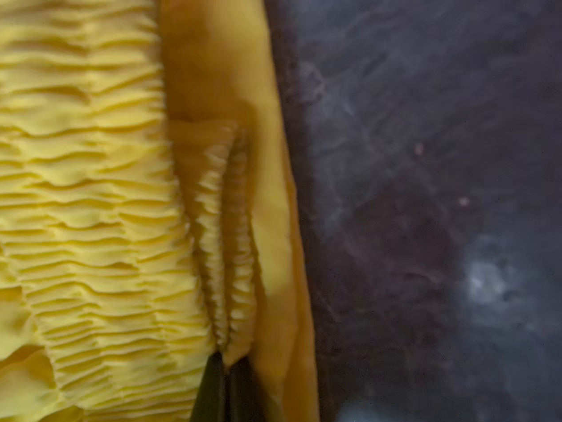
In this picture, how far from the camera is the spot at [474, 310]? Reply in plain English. Around 0.081 m.
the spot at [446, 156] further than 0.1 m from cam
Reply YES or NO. NO
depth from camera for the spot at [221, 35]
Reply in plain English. Roughly 0.072 m.
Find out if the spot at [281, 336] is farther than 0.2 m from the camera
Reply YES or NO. NO
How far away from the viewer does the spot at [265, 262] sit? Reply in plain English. 0.086 m.
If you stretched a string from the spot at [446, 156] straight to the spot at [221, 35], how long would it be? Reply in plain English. About 0.058 m.
